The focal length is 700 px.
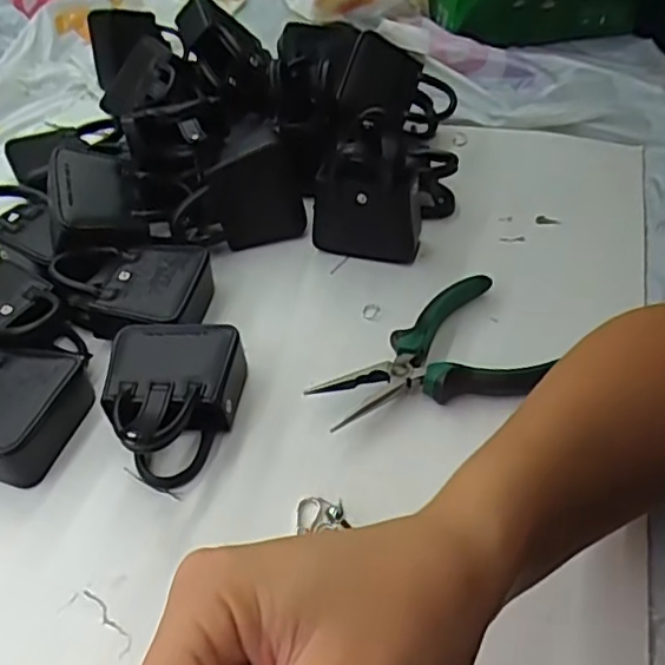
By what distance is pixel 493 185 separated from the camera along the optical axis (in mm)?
576

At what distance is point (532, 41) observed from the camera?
786 millimetres

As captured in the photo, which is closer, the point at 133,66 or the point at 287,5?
the point at 133,66

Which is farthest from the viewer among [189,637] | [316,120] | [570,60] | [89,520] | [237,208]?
[570,60]

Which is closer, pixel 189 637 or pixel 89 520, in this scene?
pixel 189 637

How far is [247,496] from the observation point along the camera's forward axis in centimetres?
38.4

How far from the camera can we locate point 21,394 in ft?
1.27

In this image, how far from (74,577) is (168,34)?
58.2 centimetres

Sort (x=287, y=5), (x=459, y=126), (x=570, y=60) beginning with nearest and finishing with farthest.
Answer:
(x=459, y=126) → (x=570, y=60) → (x=287, y=5)

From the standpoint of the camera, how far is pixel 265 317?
479mm

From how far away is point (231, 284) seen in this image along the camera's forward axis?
1.630 ft

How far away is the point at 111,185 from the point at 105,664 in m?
0.31

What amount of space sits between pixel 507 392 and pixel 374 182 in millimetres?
166

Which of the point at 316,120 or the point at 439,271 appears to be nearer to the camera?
the point at 439,271

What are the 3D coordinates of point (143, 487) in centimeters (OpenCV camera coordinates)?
(-10.5, 8.6, 38.5)

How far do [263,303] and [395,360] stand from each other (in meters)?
0.11

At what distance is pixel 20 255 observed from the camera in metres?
0.50

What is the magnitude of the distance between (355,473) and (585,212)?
1.007 feet

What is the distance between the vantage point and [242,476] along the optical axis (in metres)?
0.39

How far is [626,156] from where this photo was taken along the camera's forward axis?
2.031 ft

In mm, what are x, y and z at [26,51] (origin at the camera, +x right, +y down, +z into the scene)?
(-330, -303, 750)

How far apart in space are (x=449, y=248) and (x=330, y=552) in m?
0.37

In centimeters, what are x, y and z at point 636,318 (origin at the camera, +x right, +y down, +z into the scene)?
(14.8, -0.7, 33.9)
